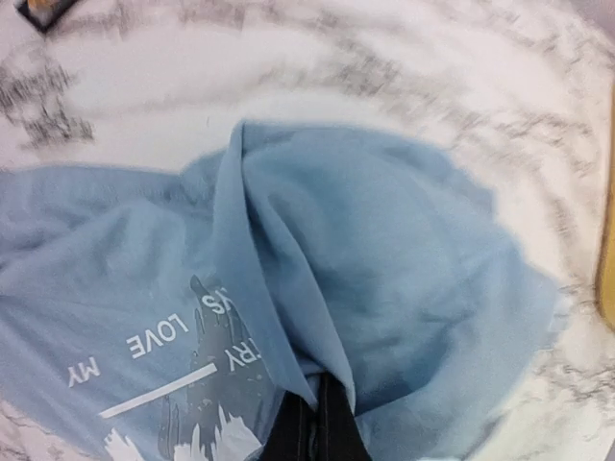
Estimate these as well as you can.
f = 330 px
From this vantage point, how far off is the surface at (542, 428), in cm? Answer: 19.2 cm.
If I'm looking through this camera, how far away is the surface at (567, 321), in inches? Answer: 7.8 in.
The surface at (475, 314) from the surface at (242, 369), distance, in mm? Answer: 142 mm.
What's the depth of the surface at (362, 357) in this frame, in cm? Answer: 17.0 cm.
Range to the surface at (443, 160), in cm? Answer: 19.4 cm.
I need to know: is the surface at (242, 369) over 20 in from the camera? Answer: No.
